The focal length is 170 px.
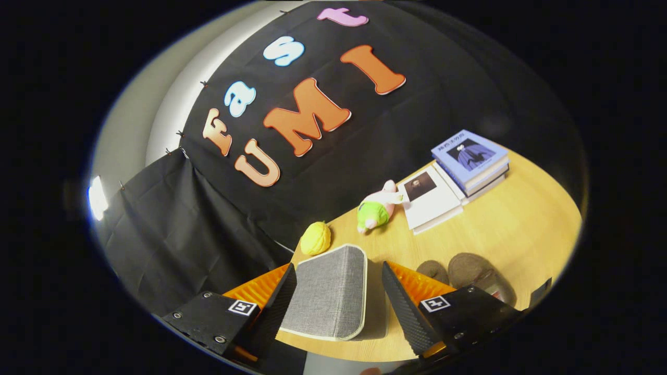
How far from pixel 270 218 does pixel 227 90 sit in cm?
102.1

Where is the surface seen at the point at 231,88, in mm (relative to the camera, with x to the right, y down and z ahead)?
(-611, -698, 638)

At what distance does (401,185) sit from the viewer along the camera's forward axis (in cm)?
64.1

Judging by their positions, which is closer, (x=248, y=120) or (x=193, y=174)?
(x=248, y=120)

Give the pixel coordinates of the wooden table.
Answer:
(520, 229)

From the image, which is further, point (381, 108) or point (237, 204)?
point (237, 204)

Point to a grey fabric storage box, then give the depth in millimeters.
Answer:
(328, 291), 263 millimeters

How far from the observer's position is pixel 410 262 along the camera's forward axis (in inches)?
14.98

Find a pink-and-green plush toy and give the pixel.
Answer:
(376,211)

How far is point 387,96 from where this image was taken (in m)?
0.591

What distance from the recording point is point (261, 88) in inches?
25.08

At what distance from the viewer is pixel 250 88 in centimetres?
63.8

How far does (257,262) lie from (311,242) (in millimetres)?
639

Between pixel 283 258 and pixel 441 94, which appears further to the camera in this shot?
pixel 283 258

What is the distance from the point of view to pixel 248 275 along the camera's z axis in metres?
0.893

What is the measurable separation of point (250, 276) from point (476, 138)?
1.413 m

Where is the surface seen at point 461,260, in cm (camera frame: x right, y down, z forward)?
(23.4, 14.3, 23.8)

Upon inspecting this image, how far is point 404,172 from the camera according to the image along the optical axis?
0.778m

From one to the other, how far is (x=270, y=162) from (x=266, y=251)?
2.322 ft

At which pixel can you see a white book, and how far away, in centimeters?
[430, 200], 45.8 centimeters

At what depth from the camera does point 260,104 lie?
692 mm
